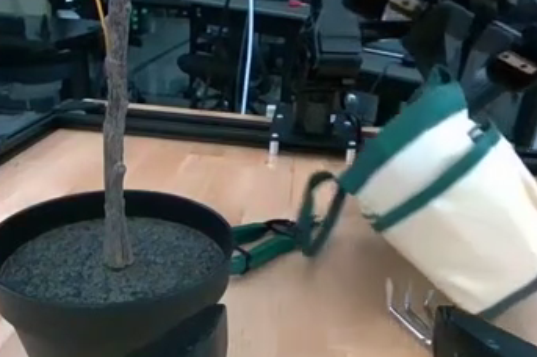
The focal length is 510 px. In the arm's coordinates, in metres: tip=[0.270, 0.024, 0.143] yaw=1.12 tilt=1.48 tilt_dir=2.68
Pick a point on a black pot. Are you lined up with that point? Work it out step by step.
Black pot: pixel (104, 290)
Where the gripper would land if lowered vertically: below the picture
Gap right in the picture ≈ -0.090 m
Gap up in the picture ≈ 0.121 m
Picture right, in the arm's axes = (cos(yaw), sin(yaw)) = (cos(1.12), sin(1.12)) = (0.436, 0.900)
Picture up, in the arm's axes = (-sin(yaw), cos(yaw)) = (-0.900, 0.436)
Move = gap right × picture right + gap up × picture up = -0.090 × (0.436, 0.900) + 0.121 × (-0.900, 0.436) = (-0.148, -0.028) m
Goal = tip + move = (0.270, 0.024) + (-0.148, -0.028) = (0.122, -0.004) m
Length of the move = √((-0.148)² + (-0.028)²) = 0.151 m
Lined up (within 0.02 m)? 0.151 ≥ 0.02, so no
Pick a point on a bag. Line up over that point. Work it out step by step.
Bag: pixel (462, 207)
Where the gripper would land if lowered vertically: below the picture
Gap right in the picture ≈ 0.105 m
Gap up in the picture ≈ 0.200 m
Picture right, in the arm's axes = (cos(yaw), sin(yaw)) = (cos(1.12), sin(1.12)) = (0.436, 0.900)
Picture up, in the arm's axes = (-sin(yaw), cos(yaw)) = (-0.900, 0.436)
Move = gap right × picture right + gap up × picture up = 0.105 × (0.436, 0.900) + 0.200 × (-0.900, 0.436) = (-0.134, 0.182) m
Goal = tip + move = (0.270, 0.024) + (-0.134, 0.182) = (0.136, 0.206) m
Length of the move = √((-0.134)² + 0.182²) = 0.226 m
Already lined up (within 0.02 m)? 0.226 ≥ 0.02, so no
